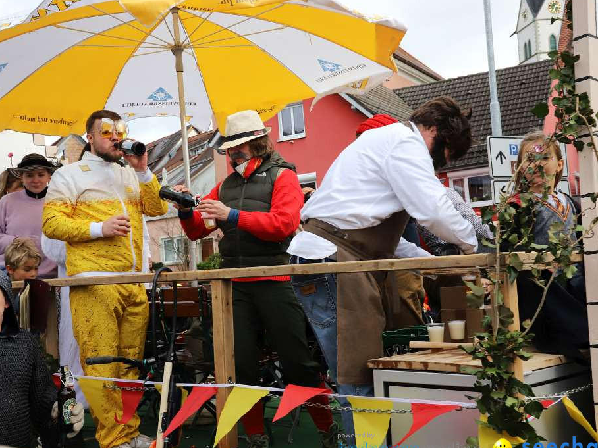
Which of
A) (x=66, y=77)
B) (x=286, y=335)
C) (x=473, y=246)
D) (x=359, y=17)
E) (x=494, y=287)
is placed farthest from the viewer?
(x=66, y=77)

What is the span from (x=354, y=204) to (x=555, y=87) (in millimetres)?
964

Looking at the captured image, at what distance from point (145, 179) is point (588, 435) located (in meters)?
2.83

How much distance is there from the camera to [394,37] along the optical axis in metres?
5.62

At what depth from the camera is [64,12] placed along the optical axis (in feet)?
17.2

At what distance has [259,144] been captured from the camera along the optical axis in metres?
4.24

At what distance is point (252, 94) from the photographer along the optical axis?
6.46 metres

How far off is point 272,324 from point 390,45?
2.65 metres

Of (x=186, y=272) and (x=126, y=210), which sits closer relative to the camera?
(x=186, y=272)

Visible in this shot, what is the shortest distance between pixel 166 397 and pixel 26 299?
1.48 m

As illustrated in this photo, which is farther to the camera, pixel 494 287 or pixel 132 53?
pixel 132 53

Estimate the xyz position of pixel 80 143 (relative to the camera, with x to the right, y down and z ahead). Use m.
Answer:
(-9.69, -3.56, 33.48)

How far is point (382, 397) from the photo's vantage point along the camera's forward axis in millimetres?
3103

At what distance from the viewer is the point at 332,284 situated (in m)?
3.48

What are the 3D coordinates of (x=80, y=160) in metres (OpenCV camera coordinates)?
(-1.29, -0.37, 4.46)

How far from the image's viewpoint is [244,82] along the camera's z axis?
21.4ft

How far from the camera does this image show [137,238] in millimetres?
4551

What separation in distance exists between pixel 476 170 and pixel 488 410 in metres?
26.0

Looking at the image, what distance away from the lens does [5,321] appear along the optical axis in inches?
145

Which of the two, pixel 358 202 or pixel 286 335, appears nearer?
pixel 358 202

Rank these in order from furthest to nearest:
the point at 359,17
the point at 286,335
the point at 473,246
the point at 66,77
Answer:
the point at 66,77 > the point at 359,17 > the point at 286,335 > the point at 473,246

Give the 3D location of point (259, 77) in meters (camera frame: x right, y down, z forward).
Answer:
(-0.33, -1.24, 6.43)

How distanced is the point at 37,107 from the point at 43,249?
145cm
